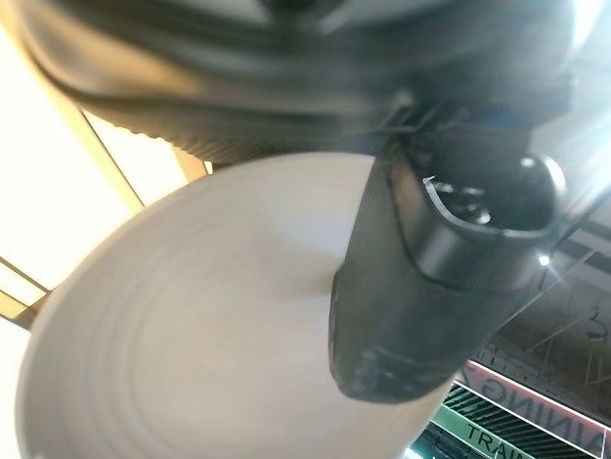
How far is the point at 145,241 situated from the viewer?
6.3 centimetres

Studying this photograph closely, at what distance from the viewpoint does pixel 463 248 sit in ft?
0.156

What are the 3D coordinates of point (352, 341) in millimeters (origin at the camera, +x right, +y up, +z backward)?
(12, -29, -77)

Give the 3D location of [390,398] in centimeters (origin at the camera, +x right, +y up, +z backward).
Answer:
(2.4, -4.7, -8.1)

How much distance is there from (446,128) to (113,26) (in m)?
0.071

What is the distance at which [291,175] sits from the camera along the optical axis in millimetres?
68

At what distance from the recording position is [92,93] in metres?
0.075

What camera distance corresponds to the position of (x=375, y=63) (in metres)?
0.062

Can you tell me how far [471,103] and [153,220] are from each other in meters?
0.070

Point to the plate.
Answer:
(191,320)

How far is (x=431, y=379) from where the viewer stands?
72 mm

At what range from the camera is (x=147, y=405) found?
0.259 ft

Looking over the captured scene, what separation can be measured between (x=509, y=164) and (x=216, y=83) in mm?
62

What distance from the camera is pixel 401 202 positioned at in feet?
0.187
